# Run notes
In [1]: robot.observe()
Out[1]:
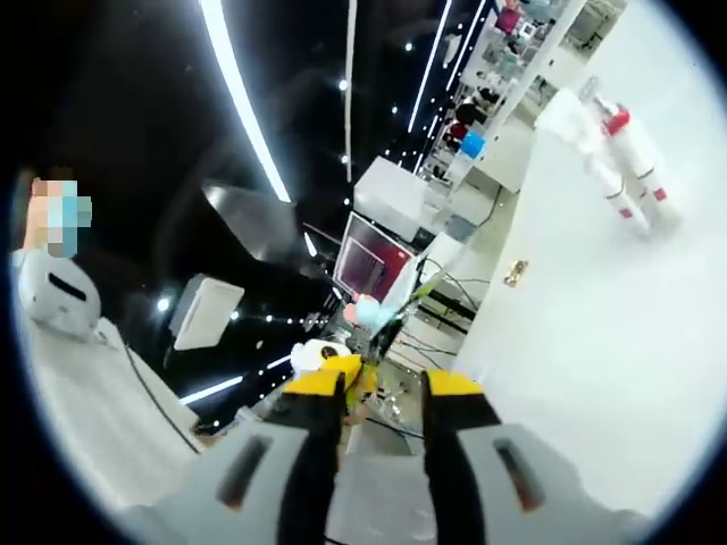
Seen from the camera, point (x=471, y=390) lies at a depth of 0.09 m.
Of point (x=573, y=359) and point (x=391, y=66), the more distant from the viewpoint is point (x=391, y=66).
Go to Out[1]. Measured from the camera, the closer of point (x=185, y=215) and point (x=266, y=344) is point (x=185, y=215).
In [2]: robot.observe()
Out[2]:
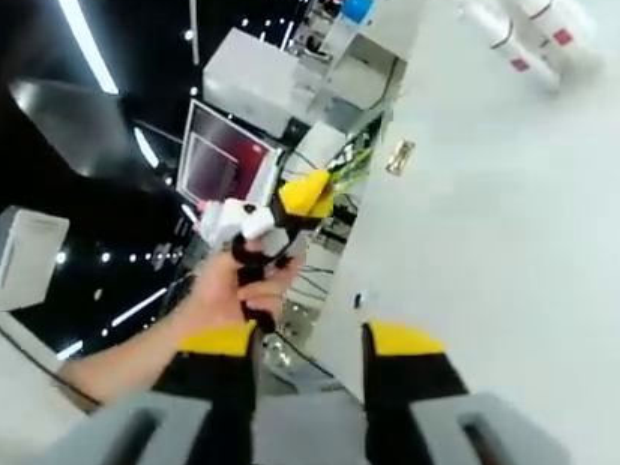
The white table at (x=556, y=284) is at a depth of 0.17 m.
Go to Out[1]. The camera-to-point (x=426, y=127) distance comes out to 4.95 m.
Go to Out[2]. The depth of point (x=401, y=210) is 0.44 m.
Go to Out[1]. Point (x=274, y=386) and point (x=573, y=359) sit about 7.04 m from each other.
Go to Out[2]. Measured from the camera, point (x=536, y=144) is 0.22 m away.
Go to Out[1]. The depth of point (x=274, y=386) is 5.56 m.
